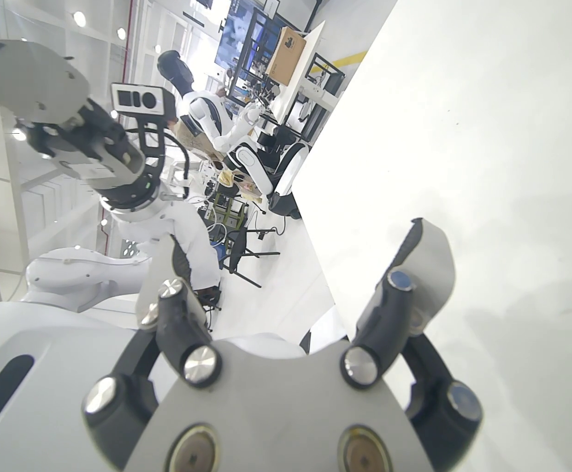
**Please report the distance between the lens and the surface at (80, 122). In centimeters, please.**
I'd say 17.8 centimeters.

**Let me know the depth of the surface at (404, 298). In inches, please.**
It's roughly 2.8 inches from the lens.

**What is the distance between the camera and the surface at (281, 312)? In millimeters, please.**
The surface at (281, 312) sits about 1924 millimeters away.

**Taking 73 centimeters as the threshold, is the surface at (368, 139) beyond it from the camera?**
no

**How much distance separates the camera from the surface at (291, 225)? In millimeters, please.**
Depth: 2188 millimeters.

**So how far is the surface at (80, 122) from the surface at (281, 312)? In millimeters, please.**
Roughly 1917 millimeters in a straight line.

